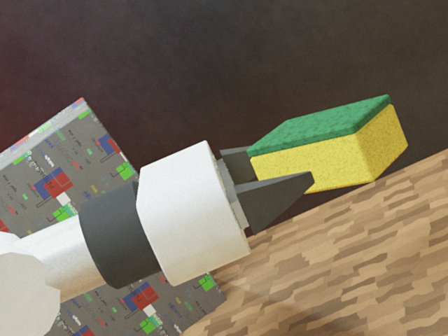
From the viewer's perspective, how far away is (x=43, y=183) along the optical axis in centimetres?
66.2

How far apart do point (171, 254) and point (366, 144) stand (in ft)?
0.451

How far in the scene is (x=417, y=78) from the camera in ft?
3.083

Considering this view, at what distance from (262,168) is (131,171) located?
16.1 cm

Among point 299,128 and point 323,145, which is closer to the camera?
point 323,145

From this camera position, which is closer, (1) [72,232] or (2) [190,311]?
(1) [72,232]

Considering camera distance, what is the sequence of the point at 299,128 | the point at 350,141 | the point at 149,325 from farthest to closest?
the point at 149,325 → the point at 299,128 → the point at 350,141

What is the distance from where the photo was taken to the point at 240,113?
0.994 metres

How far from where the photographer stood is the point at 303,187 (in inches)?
19.61

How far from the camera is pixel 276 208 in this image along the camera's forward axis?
0.490 m

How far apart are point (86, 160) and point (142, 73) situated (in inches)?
13.33

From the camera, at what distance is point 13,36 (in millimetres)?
989

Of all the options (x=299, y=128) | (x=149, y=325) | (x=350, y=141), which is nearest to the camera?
(x=350, y=141)

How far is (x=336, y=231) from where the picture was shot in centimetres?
72.1

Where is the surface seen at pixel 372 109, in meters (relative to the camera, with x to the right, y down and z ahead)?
(0.093, -0.037, 0.521)

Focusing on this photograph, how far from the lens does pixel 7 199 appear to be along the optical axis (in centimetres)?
65.8

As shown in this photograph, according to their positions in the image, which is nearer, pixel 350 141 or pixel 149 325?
pixel 350 141

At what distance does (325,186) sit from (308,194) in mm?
505

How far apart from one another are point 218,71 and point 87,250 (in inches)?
18.86

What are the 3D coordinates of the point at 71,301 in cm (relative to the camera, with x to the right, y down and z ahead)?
(-12.7, 11.2, 69.2)

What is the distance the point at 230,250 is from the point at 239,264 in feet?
0.939

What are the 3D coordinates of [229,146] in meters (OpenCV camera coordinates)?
(0.006, -0.026, 1.017)

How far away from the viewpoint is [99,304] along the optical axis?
69.9 centimetres
